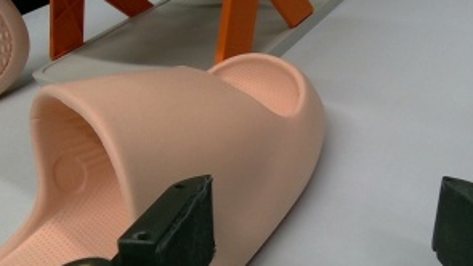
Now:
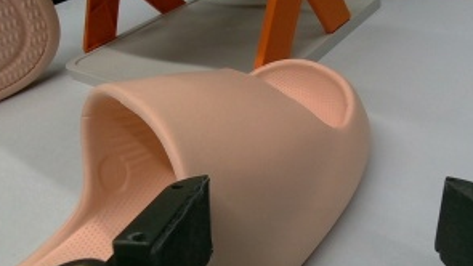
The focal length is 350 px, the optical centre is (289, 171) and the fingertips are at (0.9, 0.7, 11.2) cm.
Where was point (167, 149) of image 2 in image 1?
[107, 148]
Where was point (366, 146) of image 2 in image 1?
[320, 133]
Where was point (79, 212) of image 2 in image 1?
[35, 214]
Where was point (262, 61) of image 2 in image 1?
[221, 58]
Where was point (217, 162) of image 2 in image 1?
[157, 154]
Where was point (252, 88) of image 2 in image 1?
[201, 83]
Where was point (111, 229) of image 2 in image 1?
[69, 230]
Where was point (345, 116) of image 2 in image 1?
[296, 105]
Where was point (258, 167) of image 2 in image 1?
[201, 158]
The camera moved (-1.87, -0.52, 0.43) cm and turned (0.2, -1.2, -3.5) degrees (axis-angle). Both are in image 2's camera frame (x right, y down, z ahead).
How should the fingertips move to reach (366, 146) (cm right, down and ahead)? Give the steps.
In image 1: (320, 133)
Lens distortion: small
Corrected for the turn = (320, 133) rotated by (-0.2, 1.2, 3.5) degrees = (330, 136)
Parallax in x = 330 - 366 = -36 px
Pixels from centre = 330 - 289 = 41 px
Depth = (focal length · move right - pixels from centre · move ahead) / parallax = (350 · (-1.87) - 41 · 0.43) / (-36) = (-654.5 - 17.63) / (-36) = -672.13 / (-36) = 18.7 cm
Right of the camera = (x - centre x) · depth / focal length = (366 - 289) · 18.7 / 350 = 4.1 cm
Down from the camera = (y - centre y) · depth / focal length = (146 - 171) · 18.7 / 350 = -1.3 cm
From the fingertips = (right, down, depth) - fingertips = (4.1, -1.3, 18.7) - (0.9, 0.7, 11.2) = (3.2, -2.0, 7.5) cm
Would the fingertips close on that exact spot? no
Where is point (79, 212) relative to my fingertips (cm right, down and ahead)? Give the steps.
In image 1: (35, 214)
Lens distortion: small
Corrected for the turn = (35, 214) rotated by (-0.2, 1.2, 3.5) degrees = (44, 199)
Parallax in x = 44 - 79 = -35 px
Pixels from centre = 44 - 289 = -245 px
Depth = (focal length · move right - pixels from centre · move ahead) / parallax = (350 · (-1.87) - (-245) · 0.43) / (-35) = (-654.5 - (-105.35)) / (-35) = -549.15 / (-35) = 15.7 cm
Right of the camera = (x - centre x) · depth / focal length = (79 - 289) · 15.7 / 350 = -9.4 cm
Down from the camera = (y - centre y) · depth / focal length = (212 - 171) · 15.7 / 350 = 1.8 cm
From the fingertips = (right, down, depth) - fingertips = (-9.4, 1.8, 15.7) - (0.9, 0.7, 11.2) = (-10.3, 1.1, 4.5) cm
Would the fingertips close on that exact spot? no
